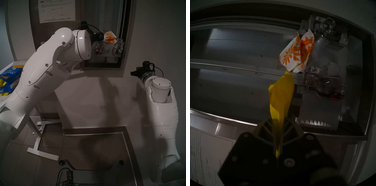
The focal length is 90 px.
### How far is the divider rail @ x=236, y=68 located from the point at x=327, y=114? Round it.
Approximately 9 inches

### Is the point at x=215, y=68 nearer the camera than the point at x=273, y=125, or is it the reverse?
The point at x=273, y=125

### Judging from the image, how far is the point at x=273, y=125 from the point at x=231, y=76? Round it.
Approximately 10 inches

